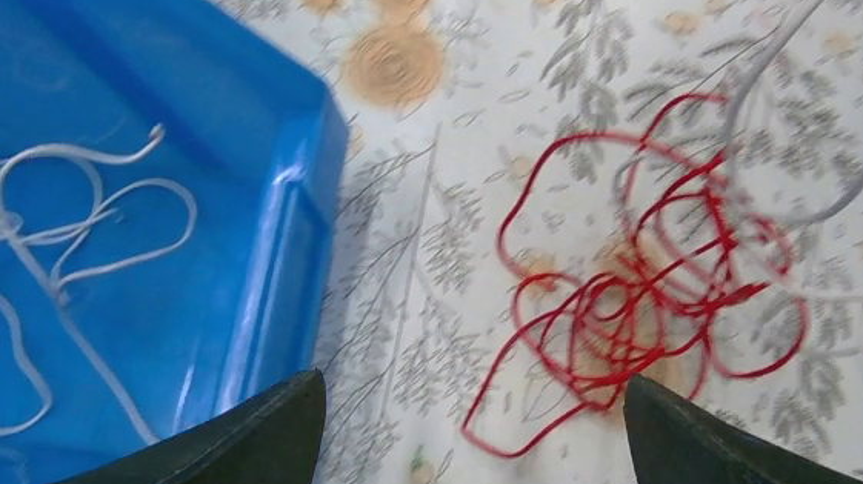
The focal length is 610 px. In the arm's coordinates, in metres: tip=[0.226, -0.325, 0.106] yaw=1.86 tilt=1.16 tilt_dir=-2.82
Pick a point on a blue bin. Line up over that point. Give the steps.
Blue bin: at (114, 53)
Going straight down, the gripper lands at: (489, 425)
Error right in the picture ≈ -0.113 m
Error up in the picture ≈ 0.105 m
Picture right, in the arm's axes = (cos(yaw), sin(yaw)) = (cos(1.86), sin(1.86)) = (-0.285, 0.958)
Picture up, in the arm's axes = (-sin(yaw), cos(yaw)) = (-0.958, -0.285)
Move = error right × picture right + error up × picture up = -0.113 × (-0.285, 0.958) + 0.105 × (-0.958, -0.285) = (-0.068, -0.138) m
Target = tip + move = (0.226, -0.325) + (-0.068, -0.138) = (0.158, -0.463) m
Distance to move = √((-0.068)² + (-0.138)²) = 0.154 m
Lined up already (within 0.02 m)? 0.154 ≥ 0.02, so no
